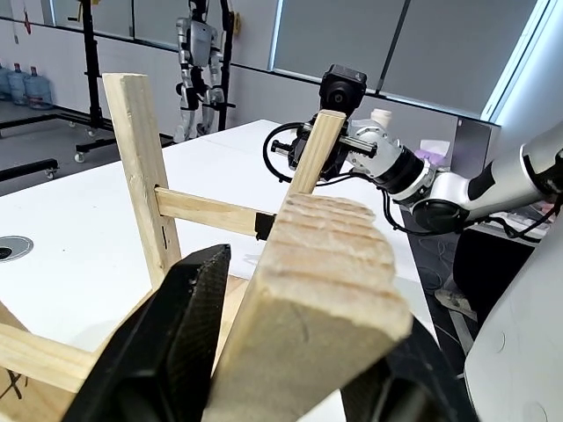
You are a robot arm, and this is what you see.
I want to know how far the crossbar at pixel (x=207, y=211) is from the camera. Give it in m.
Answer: 0.222 m.
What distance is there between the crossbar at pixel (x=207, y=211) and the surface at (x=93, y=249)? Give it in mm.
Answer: 248 mm.
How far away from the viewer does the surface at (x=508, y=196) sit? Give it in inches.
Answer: 13.0 in.
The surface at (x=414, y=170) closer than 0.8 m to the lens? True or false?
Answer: True.
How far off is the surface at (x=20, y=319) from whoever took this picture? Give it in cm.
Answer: 26.4 cm.
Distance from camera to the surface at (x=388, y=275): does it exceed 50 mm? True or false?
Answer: True.
